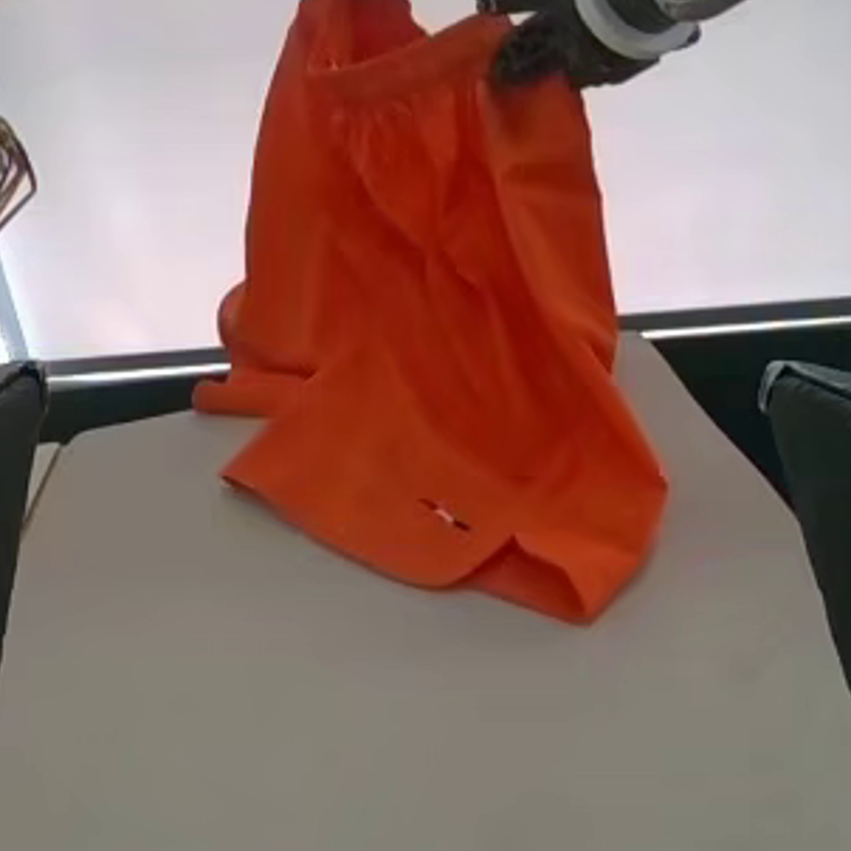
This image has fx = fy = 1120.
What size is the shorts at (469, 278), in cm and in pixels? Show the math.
Physical size ≈ 25.3 cm
Opposite edges: (399, 578), (516, 82)
Apparent size = √((516 - 399)² + (578 - 82)²) = 510 px
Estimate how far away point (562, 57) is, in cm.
53.1
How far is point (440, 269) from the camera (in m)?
0.625
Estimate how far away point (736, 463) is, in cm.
55.1
